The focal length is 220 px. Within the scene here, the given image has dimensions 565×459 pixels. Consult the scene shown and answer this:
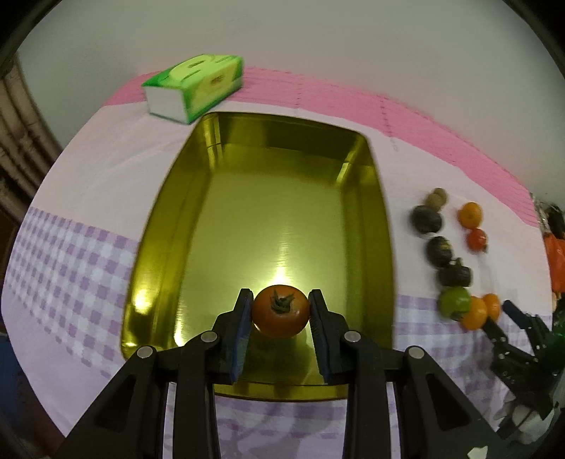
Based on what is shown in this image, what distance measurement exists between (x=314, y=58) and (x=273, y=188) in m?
0.32

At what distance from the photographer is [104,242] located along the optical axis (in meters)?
0.17

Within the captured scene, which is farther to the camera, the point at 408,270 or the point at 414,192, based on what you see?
the point at 414,192

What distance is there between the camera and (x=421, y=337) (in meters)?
0.16

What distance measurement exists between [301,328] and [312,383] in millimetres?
78

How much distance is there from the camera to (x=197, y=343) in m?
0.07

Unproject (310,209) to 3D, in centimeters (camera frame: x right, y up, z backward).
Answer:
(2.8, 2.9, -20.9)

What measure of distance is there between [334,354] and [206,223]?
6.25 inches

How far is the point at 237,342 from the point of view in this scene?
7.8cm

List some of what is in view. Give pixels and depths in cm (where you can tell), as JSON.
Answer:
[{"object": "green tissue pack", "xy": [194, 88], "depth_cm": 21.4}, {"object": "open gold tin", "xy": [283, 198], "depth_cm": 21.1}, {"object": "orange bag", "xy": [556, 254]}, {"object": "red-orange tomato", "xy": [281, 318], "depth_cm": 10.1}]

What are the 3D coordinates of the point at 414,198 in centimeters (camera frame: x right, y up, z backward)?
(16.9, 5.3, -23.7)

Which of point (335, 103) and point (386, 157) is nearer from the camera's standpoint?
point (386, 157)

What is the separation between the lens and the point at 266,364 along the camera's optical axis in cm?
14.7

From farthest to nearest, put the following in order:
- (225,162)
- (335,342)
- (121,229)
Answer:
(225,162)
(121,229)
(335,342)

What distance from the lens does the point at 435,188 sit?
0.23 meters

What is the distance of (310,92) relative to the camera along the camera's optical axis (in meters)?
0.31

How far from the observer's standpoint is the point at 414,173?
0.842 feet

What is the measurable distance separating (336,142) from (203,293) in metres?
0.20
